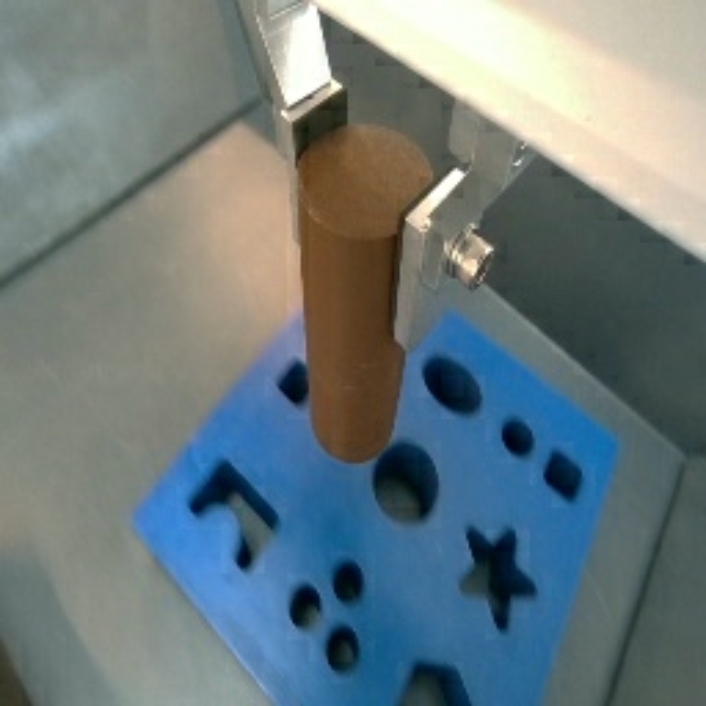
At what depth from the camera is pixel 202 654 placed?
0.894 ft

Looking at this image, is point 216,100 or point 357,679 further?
point 216,100

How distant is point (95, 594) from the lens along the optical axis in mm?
284

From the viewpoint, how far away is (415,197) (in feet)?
0.393

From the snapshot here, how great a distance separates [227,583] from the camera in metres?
0.244

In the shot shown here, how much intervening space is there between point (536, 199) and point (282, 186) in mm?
249

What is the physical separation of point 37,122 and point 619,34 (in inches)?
18.64

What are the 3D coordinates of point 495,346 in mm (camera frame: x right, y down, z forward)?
(112, -4, 321)

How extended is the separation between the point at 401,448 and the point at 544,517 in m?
0.095

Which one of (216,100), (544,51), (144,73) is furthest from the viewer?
(216,100)

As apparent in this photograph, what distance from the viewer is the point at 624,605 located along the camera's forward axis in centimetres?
29.6

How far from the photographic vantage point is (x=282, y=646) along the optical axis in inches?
9.14

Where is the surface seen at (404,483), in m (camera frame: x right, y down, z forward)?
(0.043, 0.072, 0.316)

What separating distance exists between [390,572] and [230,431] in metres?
0.121

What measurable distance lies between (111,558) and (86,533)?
0.080 feet

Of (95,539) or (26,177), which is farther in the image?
(26,177)

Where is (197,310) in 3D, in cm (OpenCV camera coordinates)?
(-13.2, -2.8, 38.3)

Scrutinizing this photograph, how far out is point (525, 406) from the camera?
301 millimetres

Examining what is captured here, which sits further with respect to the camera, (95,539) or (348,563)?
(95,539)

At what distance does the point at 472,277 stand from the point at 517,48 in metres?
0.046

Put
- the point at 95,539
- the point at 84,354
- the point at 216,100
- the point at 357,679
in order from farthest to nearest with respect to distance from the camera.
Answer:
the point at 216,100 > the point at 84,354 > the point at 95,539 > the point at 357,679

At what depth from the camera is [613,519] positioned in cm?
32.1

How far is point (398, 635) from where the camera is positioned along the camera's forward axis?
0.779ft
